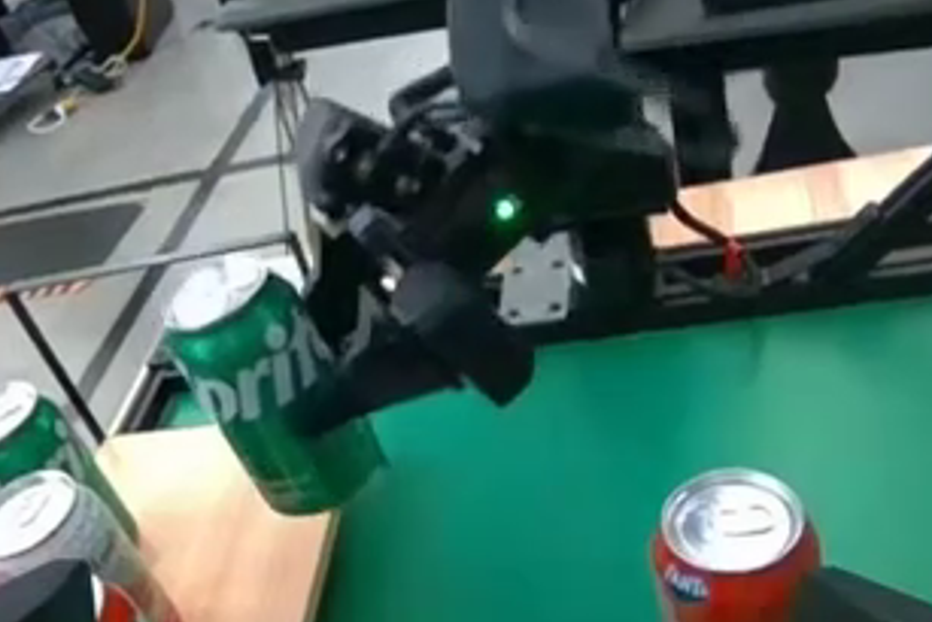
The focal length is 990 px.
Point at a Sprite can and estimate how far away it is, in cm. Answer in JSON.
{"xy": [271, 389], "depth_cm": 43.6}
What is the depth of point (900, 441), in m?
0.55
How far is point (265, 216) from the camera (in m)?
2.85
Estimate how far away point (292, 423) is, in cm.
44.8
